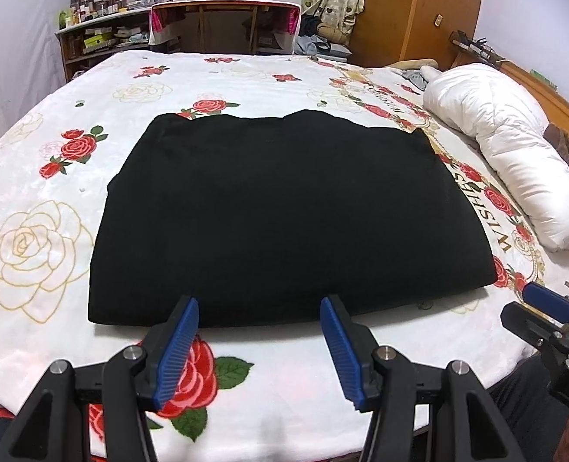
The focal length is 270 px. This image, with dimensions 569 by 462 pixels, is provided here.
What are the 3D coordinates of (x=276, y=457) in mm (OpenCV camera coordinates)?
(-1, 200, 174)

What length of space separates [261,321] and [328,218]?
121mm

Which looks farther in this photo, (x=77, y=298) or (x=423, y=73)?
(x=423, y=73)

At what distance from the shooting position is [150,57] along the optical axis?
92.7cm

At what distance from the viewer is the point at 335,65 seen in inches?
45.76

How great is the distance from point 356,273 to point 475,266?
20.1cm

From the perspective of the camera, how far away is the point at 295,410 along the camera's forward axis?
0.209 meters

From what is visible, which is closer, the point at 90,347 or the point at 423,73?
the point at 90,347

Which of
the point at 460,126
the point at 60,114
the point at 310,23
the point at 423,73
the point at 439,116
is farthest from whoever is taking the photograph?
the point at 310,23

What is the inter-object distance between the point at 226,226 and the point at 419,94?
4.441 ft

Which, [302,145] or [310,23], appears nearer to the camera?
[302,145]

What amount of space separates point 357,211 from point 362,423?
22.1 cm

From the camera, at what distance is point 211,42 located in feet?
5.019

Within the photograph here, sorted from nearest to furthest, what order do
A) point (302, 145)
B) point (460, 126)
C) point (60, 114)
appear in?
point (302, 145), point (60, 114), point (460, 126)

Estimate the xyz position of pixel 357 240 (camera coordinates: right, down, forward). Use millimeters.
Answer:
(74, 10, 263)

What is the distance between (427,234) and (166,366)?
12.12 inches

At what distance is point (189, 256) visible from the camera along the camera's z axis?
22.7cm

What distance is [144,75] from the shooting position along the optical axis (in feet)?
2.437

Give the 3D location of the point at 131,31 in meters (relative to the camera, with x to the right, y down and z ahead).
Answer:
(-0.990, -1.370, 1.196)

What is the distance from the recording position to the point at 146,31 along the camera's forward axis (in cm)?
121.7

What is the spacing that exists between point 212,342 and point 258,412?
0.084 metres

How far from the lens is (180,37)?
144.9 cm

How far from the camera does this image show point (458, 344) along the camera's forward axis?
0.273 metres
